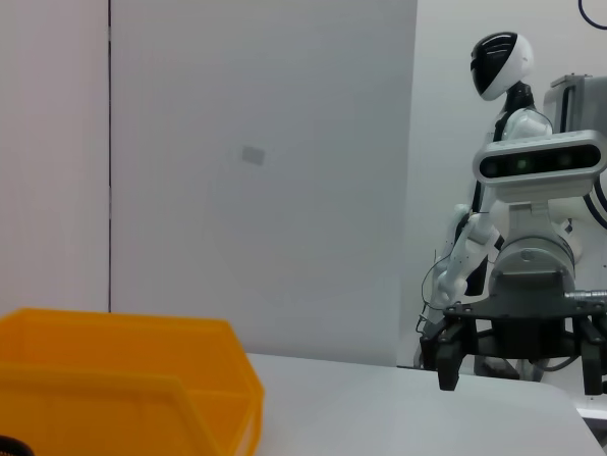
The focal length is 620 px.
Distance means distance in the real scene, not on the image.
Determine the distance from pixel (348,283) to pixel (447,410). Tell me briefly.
Just about 0.224 meters.

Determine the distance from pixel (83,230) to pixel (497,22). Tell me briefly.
Just about 2.151 meters.

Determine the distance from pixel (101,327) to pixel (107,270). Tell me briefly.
Just about 0.343 meters.

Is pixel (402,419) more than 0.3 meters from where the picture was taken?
yes

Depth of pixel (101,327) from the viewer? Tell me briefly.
0.530 meters or so.

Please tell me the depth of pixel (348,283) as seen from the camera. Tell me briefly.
The depth is 0.821 meters.

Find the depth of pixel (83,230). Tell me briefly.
Depth: 0.784 meters.

